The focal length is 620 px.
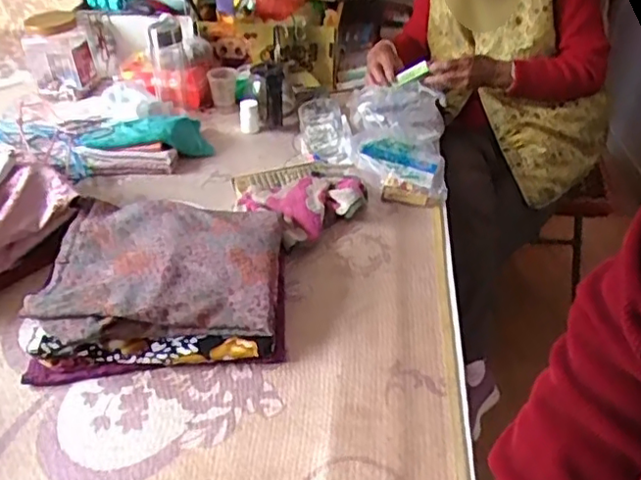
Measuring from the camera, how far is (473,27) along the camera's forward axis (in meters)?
1.348

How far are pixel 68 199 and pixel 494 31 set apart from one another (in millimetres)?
924

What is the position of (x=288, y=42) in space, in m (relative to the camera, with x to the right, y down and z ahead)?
(-0.073, -0.456, 1.436)

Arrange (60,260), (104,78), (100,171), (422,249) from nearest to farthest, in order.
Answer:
(60,260)
(422,249)
(100,171)
(104,78)

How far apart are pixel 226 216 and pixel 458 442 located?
47.6cm

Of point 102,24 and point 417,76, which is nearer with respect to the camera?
point 417,76

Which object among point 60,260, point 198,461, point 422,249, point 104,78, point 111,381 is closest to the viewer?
point 198,461

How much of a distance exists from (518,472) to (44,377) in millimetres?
598

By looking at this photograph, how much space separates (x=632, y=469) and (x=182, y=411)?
20.27 inches

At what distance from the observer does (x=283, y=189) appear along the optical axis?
1056mm

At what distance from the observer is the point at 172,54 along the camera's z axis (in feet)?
4.305

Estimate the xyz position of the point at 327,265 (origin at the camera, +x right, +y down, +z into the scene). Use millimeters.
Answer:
(11, 39, 945)

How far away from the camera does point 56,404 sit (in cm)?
76.0

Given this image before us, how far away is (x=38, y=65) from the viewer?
1.778 metres

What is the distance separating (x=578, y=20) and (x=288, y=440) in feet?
3.377

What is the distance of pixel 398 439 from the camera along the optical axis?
2.302 feet

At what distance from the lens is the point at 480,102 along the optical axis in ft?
4.476

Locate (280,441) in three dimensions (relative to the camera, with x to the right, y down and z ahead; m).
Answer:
(-0.045, 0.230, 0.710)

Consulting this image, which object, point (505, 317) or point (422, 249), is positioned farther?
point (505, 317)

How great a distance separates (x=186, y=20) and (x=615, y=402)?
130.0cm

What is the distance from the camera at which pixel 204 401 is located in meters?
0.757

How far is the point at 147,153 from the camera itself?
3.828 ft

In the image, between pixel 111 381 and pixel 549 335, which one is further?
pixel 549 335
